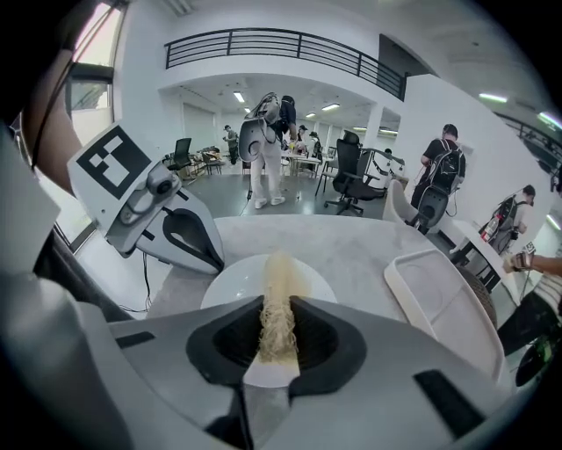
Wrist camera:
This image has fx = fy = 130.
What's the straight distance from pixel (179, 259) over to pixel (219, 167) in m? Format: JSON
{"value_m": 4.56}

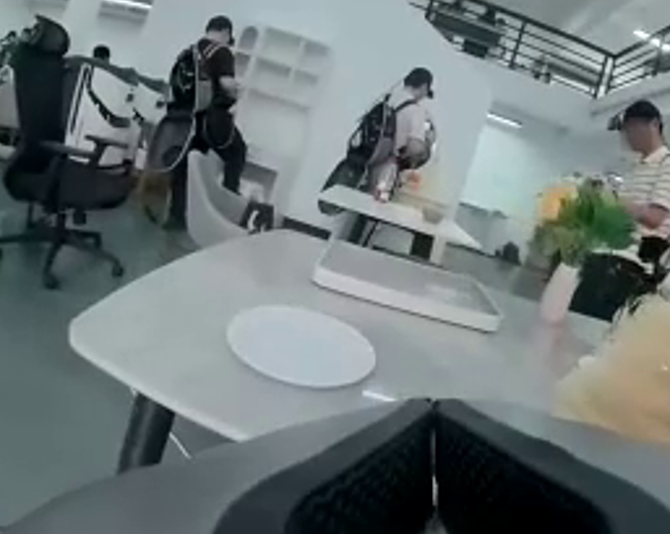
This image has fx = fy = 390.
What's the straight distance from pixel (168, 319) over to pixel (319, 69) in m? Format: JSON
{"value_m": 3.74}

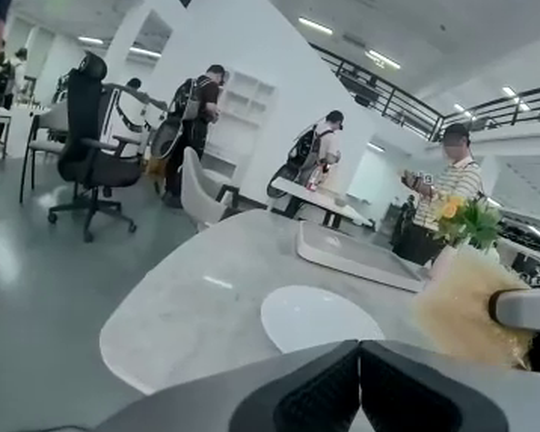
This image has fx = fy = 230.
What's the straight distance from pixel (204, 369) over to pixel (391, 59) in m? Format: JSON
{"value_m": 8.48}

